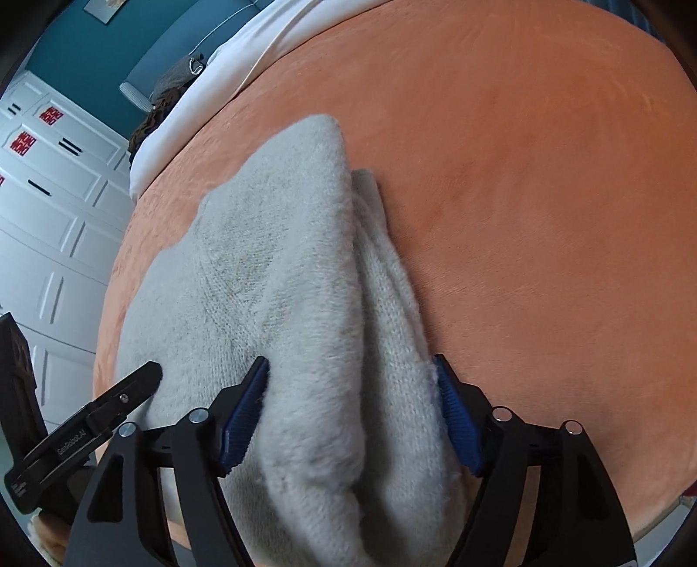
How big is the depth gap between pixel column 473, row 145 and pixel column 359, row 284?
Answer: About 3.7 cm.
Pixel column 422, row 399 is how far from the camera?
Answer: About 9.3 cm.
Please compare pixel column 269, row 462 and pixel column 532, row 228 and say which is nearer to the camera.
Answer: Pixel column 269, row 462.
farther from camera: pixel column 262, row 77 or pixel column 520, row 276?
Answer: Pixel column 262, row 77.
